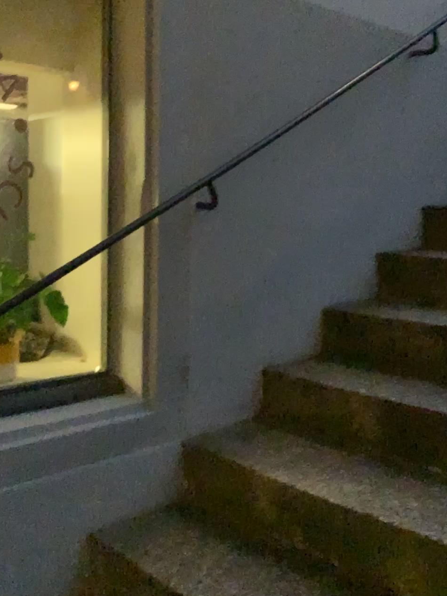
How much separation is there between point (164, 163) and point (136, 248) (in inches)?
10.3

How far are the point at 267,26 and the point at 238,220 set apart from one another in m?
0.62

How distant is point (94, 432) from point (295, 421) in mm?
644

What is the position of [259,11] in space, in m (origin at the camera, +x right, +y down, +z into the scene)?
(0.11, -0.89, 2.28)

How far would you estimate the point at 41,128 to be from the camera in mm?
2734

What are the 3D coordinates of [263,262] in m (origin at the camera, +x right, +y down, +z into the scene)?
(0.13, -0.11, 2.40)

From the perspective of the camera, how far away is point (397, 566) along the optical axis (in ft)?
5.52

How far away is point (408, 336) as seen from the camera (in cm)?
240

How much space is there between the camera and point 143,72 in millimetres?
2081

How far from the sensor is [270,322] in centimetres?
245

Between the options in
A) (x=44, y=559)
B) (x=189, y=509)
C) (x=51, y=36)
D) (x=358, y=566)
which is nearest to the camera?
(x=358, y=566)

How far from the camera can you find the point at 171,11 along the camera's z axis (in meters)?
2.06

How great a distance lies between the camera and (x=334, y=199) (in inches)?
103

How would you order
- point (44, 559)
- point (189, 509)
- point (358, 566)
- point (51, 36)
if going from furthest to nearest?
point (51, 36), point (189, 509), point (44, 559), point (358, 566)

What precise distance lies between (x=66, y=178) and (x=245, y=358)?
0.89m

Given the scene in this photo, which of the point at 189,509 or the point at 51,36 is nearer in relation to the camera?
the point at 189,509

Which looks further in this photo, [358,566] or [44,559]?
[44,559]

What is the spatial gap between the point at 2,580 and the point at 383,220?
176 cm

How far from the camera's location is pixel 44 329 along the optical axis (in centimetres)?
236

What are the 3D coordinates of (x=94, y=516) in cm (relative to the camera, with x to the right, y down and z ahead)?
(-34, 58, 207)

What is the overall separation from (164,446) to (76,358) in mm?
416

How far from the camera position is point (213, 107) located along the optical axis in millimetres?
2197
